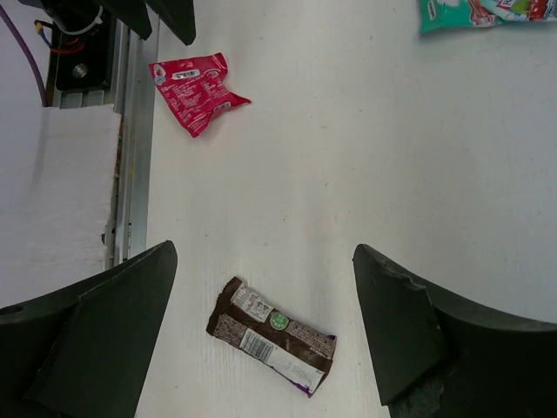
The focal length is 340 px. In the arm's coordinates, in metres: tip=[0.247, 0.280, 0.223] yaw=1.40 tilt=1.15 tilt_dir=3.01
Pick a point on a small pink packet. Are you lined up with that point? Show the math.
Small pink packet: at (194, 91)
Spot straight below the gripper: (291, 281)
Error right in the picture ≈ -0.107 m
Error up in the picture ≈ 0.208 m
Picture right, in the arm's axes = (cos(yaw), sin(yaw)) = (cos(1.40), sin(1.40)) = (0.170, 0.985)
Picture up, in the arm's axes = (-sin(yaw), cos(yaw)) = (-0.985, 0.170)
Move = error right × picture right + error up × picture up = -0.107 × (0.170, 0.985) + 0.208 × (-0.985, 0.170) = (-0.223, -0.070) m
New position = tip + move = (0.247, 0.280) + (-0.223, -0.070) = (0.024, 0.210) m
Distance to move = √((-0.223)² + (-0.070)²) = 0.234 m
Lined up (within 0.02 m)? 0.234 ≥ 0.02, so no
